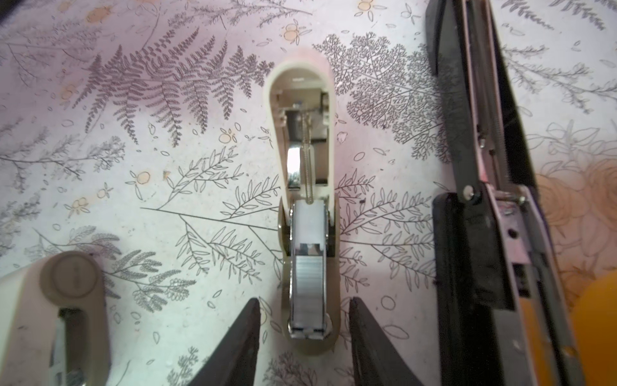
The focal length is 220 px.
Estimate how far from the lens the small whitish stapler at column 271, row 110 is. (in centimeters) 7 centimeters
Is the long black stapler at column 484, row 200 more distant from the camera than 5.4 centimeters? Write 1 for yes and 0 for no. 1
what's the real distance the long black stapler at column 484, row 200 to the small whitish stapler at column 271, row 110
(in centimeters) 9 centimeters
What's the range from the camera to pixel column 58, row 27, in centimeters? 19 centimeters
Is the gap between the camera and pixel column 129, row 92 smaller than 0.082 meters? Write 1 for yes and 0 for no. 0
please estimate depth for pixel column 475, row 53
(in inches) 4 inches
